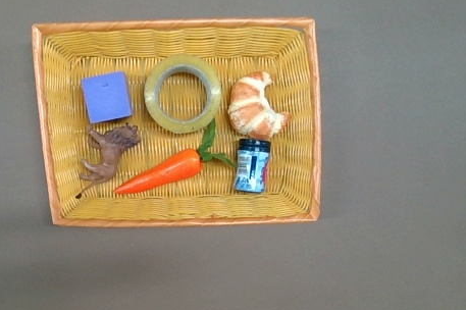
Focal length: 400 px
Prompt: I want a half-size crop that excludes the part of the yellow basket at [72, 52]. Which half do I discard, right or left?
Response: left

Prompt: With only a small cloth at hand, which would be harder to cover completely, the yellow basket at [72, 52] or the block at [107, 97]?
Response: the yellow basket

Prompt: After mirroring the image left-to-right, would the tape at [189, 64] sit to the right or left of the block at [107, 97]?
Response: left

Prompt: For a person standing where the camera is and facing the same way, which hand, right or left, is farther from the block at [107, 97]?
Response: right

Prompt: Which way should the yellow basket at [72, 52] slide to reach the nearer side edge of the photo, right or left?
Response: left

